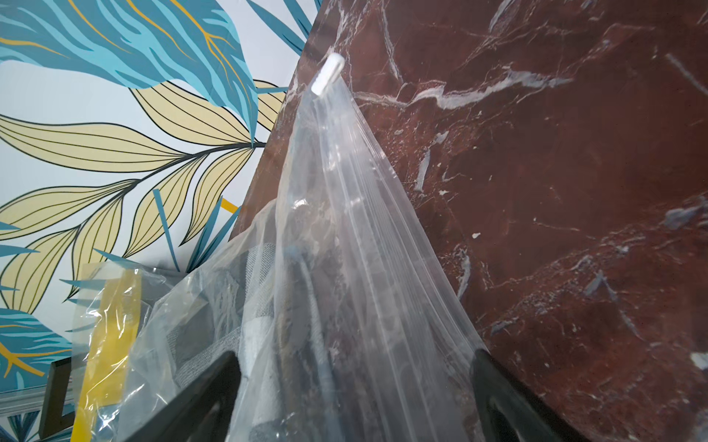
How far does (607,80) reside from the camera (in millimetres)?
134

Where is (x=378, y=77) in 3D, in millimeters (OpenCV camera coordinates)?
(27, -146, 270)

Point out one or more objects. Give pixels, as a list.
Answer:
- vacuum bag (345,237)

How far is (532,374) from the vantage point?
13.8 cm

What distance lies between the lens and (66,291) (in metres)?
0.472

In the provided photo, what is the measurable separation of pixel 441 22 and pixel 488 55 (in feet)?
0.215

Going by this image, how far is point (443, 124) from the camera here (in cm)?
20.3

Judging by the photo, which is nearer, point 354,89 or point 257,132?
point 354,89

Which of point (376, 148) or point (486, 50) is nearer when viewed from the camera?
point (486, 50)

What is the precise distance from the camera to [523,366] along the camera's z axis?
0.141 m

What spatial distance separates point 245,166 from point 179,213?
15.8cm

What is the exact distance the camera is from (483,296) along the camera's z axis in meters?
0.162

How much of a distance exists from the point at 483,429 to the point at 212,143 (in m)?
0.526

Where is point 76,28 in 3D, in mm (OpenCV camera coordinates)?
(-357, -231, 318)

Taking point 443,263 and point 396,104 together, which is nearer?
point 443,263

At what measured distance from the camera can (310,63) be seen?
39.3 centimetres

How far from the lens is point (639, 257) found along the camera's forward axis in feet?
0.382

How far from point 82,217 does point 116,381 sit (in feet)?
0.859
